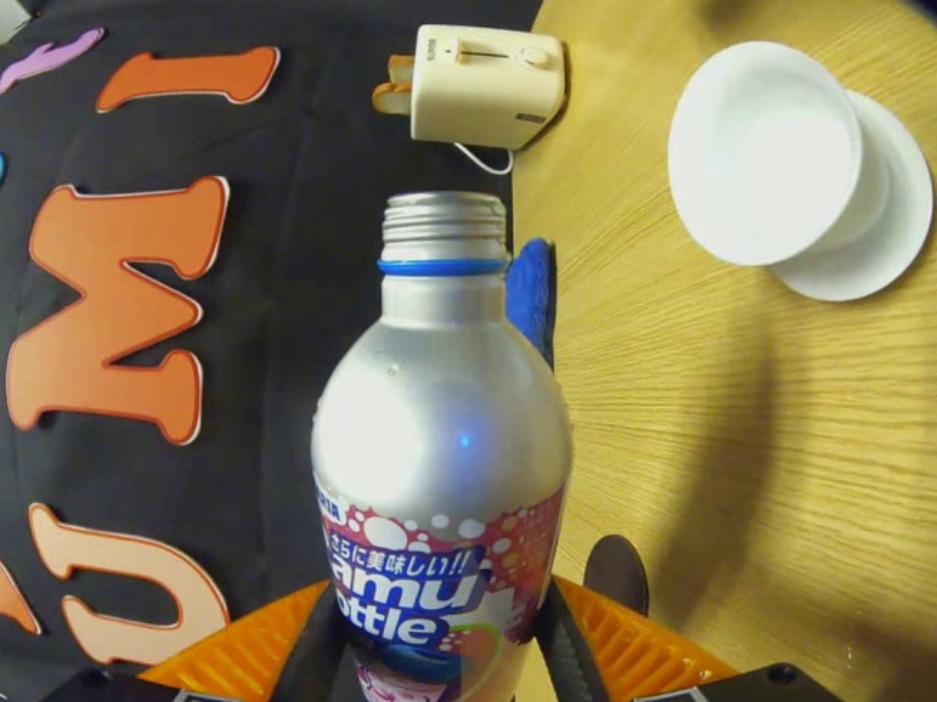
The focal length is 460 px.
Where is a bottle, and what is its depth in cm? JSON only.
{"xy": [440, 433], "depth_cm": 8.4}
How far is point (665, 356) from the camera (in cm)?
21.3
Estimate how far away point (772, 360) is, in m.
0.14
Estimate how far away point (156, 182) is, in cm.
45.4
